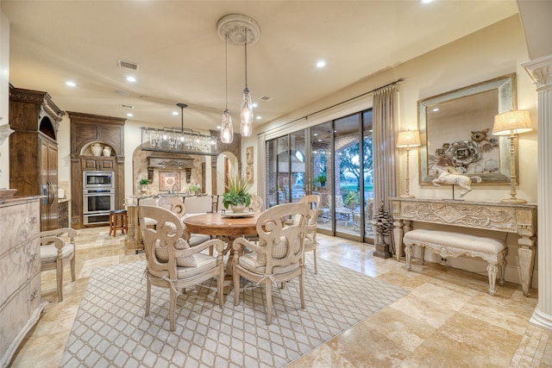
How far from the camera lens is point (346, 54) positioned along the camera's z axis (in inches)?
129

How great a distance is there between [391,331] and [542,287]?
1315 mm

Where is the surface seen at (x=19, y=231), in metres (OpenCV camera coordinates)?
(-1.88, 0.35, 1.72)

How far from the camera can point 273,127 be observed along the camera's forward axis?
6.75 meters

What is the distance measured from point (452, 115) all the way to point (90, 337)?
4.54m

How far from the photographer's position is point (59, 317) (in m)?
2.08

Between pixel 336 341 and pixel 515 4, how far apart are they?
143 inches

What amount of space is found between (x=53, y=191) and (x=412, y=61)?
22.6 feet

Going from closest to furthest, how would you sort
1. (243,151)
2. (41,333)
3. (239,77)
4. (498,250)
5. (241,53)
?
1. (41,333)
2. (498,250)
3. (241,53)
4. (239,77)
5. (243,151)

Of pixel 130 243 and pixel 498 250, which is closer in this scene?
pixel 498 250

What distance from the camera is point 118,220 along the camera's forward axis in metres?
6.50

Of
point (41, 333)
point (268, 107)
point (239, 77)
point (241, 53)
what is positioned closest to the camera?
point (41, 333)

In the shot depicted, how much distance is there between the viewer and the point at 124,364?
1.52 m

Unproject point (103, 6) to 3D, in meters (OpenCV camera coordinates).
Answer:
(-1.71, -1.76, 2.32)

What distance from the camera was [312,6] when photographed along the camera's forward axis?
2352mm

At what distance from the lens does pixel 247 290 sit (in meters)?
2.61

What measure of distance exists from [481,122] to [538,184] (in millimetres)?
1281

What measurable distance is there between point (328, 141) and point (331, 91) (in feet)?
3.49

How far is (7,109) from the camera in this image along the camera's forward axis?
2467 millimetres

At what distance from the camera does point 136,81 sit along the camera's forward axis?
406 cm

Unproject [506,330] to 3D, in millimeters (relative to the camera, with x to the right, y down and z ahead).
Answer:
(1809, 1150, 1840)

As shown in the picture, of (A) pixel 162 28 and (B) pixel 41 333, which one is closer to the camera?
(B) pixel 41 333

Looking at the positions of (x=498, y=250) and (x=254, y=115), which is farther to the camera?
(x=254, y=115)
